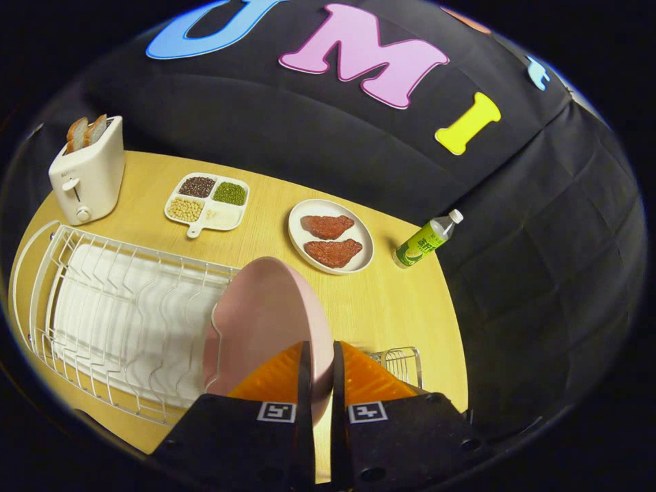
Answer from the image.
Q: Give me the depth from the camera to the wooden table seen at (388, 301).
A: 451 mm
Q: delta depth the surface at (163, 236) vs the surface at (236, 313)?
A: 86 mm
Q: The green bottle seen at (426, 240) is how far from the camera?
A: 465 mm
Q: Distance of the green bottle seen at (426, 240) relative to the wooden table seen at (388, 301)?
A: 173 mm
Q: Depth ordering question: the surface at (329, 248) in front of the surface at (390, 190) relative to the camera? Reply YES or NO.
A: YES
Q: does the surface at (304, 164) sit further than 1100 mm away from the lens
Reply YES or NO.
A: NO
